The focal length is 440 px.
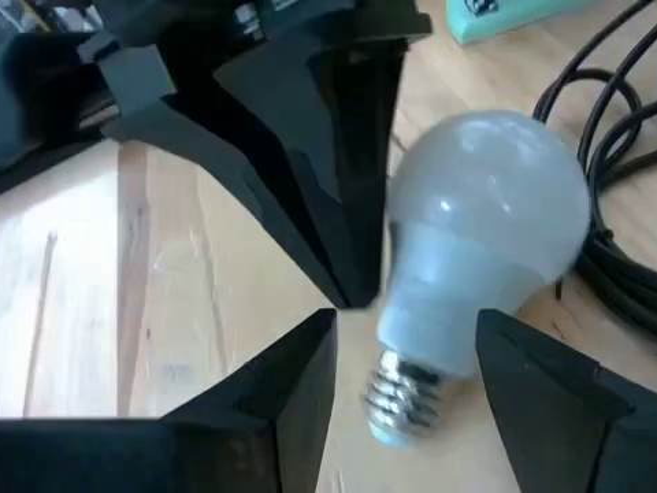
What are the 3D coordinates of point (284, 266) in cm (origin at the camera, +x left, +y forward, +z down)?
(1.8, 18.7, 0.8)

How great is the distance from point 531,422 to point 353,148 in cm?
7.5

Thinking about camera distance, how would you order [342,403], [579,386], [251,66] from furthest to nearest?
[342,403]
[251,66]
[579,386]

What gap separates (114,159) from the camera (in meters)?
0.28

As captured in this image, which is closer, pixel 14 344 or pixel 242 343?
pixel 242 343

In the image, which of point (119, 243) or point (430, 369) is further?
point (119, 243)

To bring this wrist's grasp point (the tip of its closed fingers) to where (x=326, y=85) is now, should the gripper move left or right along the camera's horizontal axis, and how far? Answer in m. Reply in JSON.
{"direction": "left", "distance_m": 0.020}

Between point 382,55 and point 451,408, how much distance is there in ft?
0.34

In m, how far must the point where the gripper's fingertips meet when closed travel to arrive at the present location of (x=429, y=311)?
0.009

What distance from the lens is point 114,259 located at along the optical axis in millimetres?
229

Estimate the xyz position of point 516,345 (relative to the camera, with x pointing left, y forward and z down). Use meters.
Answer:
(-0.035, 0.080, 0.019)

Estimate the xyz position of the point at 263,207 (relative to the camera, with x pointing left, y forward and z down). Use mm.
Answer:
(17, 120, -10)

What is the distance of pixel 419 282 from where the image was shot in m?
0.12

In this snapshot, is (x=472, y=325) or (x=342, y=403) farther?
(x=342, y=403)

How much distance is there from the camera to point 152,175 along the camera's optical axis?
257 mm

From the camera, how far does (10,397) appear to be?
20.5 centimetres

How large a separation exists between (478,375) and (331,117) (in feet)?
0.30

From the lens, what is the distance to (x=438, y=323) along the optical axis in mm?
114

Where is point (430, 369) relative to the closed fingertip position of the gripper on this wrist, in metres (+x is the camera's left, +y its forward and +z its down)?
(-0.007, 0.008, 0.013)

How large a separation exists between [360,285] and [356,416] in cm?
4.8

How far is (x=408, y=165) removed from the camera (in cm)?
12.2

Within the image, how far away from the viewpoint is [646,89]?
6.53 inches

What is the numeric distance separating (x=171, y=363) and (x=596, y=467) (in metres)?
0.16

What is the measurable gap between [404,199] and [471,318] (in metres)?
0.04

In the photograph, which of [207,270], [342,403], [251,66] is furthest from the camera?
[207,270]

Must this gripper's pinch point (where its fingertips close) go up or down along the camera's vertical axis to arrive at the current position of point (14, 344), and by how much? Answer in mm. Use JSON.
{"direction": "down", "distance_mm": 27}

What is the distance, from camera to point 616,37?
0.608 ft
